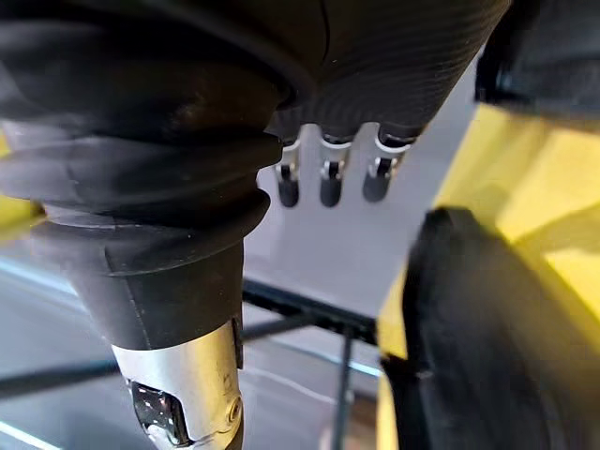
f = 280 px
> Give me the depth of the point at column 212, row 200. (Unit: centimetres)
Roughly 6.1cm
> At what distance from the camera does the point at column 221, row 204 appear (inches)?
Roughly 2.5in
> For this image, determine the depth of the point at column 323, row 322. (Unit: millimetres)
Roughly 685mm
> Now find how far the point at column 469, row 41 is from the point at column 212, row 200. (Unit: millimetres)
Roughly 71mm
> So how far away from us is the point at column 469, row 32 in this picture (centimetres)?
Roughly 6.5cm
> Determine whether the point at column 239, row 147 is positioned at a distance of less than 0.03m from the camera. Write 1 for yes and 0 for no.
0
